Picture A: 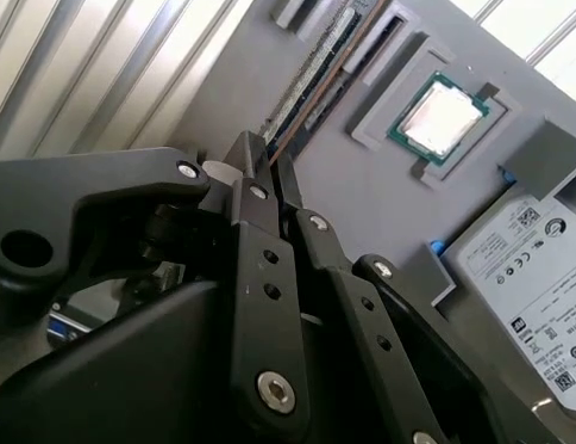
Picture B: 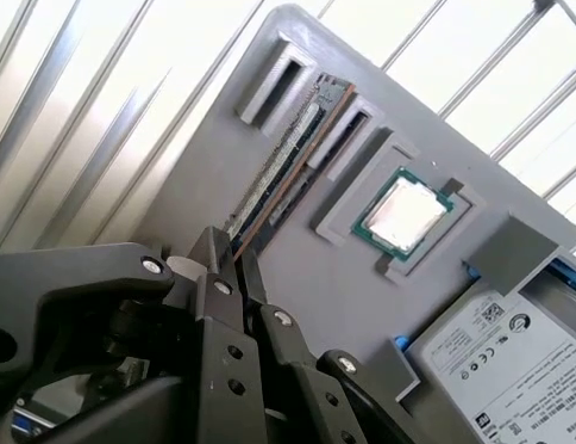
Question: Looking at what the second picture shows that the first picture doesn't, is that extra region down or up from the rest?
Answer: up

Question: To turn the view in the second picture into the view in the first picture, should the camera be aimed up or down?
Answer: down

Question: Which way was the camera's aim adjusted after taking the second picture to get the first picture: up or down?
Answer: down

